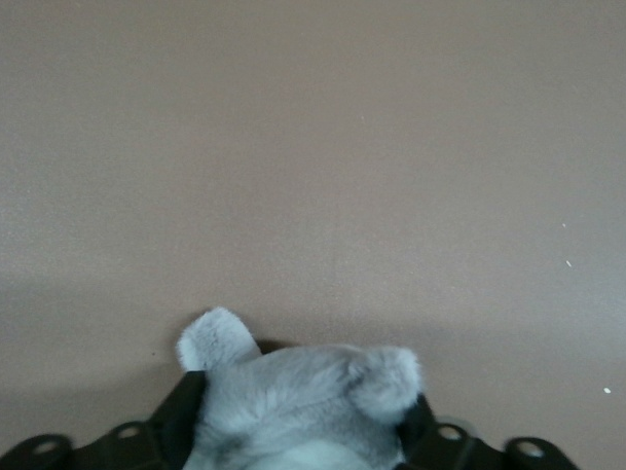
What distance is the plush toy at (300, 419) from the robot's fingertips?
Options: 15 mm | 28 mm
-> 28 mm
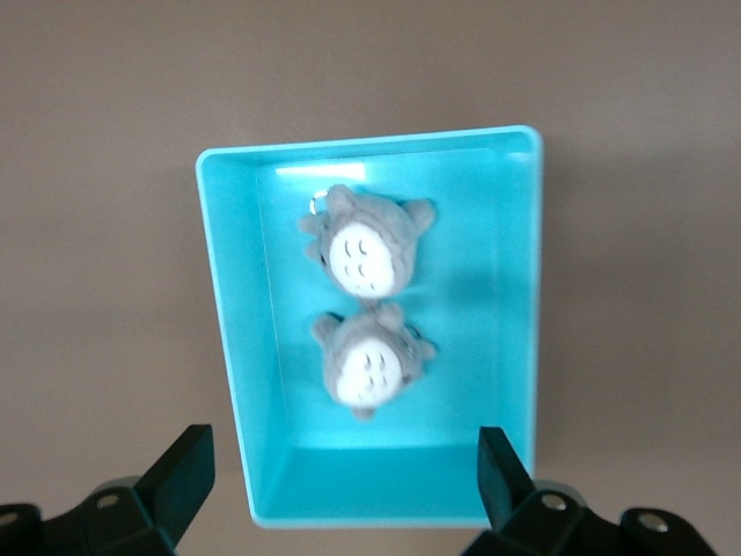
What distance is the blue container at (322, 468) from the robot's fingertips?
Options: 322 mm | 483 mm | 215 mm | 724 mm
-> 322 mm
